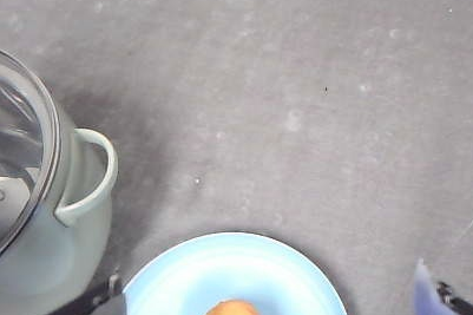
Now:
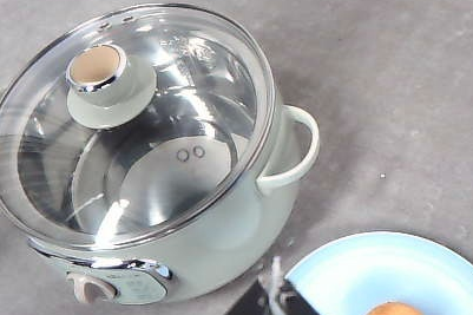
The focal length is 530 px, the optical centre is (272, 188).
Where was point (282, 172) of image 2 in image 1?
[83, 198]
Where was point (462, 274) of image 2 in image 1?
[284, 257]
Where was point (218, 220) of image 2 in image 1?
[18, 264]
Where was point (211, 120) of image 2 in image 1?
[0, 158]
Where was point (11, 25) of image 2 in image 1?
out of view
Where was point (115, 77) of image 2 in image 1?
out of view
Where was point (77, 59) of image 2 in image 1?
out of view
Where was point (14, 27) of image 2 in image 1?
out of view
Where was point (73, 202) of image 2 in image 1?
out of view
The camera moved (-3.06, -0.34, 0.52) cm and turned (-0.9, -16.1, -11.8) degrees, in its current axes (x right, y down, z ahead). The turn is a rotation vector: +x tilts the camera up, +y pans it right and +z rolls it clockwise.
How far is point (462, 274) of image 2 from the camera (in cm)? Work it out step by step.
Same point in image 1: (284, 257)
Lens distortion: small
Corrected for the turn = (284, 257) rotated by (0.9, 16.1, 11.8) degrees = (422, 268)
Shift in x = 422 - 462 = -40 px
Pixels from centre = 422 - 272 = 150 px
Depth = (focal length · move right - pixels from centre · move ahead) / shift = (530 · (-3.06) - 150 · 0.52) / (-40) = (-1621.8 - 78) / (-40) = -1699.8 / (-40) = 42.5 cm
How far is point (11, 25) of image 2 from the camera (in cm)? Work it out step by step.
Same point in image 1: out of view, so can't triangulate
Depth by eye ≈ 73.5 cm
